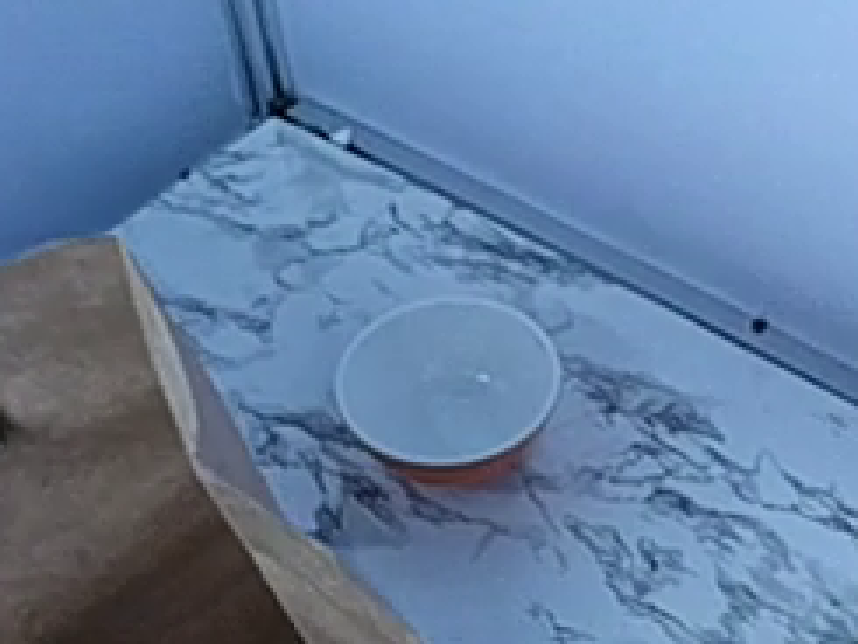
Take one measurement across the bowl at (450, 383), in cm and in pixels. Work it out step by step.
True size ≈ 11.1 cm
Opposite edges: (354, 340), (536, 430)
Size in pixels = √((536 − 354)² + (430 − 340)²) = 203 px
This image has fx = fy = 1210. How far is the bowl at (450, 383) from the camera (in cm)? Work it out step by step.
Distance from the camera = focal length × true size ÷ size in pixels = 1210 × 11.1 ÷ 203 = 66.2 cm
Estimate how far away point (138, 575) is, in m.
0.343
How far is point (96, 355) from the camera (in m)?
0.291
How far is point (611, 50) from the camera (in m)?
0.678
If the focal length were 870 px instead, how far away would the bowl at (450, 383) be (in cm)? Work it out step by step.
Distance from the camera = focal length × true size ÷ size in pixels = 870 × 11.1 ÷ 203 = 47.6 cm
